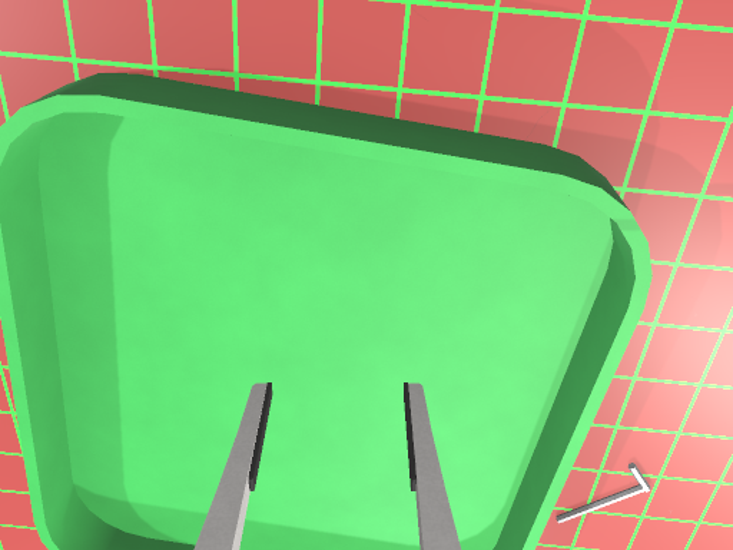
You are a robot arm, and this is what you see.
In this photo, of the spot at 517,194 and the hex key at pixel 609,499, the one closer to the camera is the spot at 517,194.
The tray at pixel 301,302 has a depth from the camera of 324 mm.
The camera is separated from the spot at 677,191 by 286 mm.
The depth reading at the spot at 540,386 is 341 mm.
